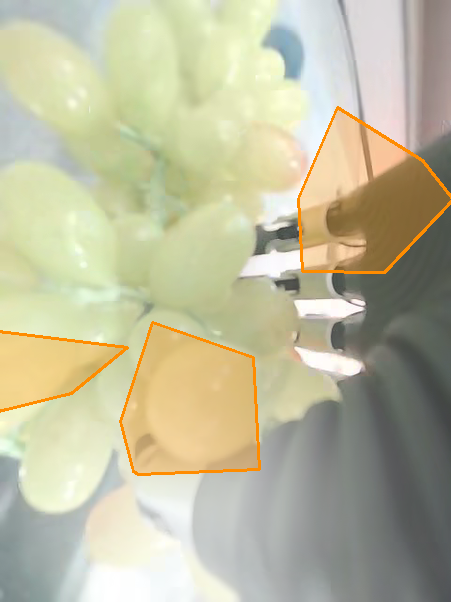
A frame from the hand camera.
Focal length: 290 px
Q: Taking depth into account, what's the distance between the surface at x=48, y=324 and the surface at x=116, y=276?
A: 2.5 cm
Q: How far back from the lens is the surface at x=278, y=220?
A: 12.0 cm
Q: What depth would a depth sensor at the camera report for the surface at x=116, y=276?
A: 9.3 cm
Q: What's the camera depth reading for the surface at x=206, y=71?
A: 9.4 cm
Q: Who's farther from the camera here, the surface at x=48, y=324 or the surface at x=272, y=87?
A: The surface at x=272, y=87
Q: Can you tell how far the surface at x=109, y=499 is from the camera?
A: 9.9 cm
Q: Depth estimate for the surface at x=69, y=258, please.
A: 8.3 cm
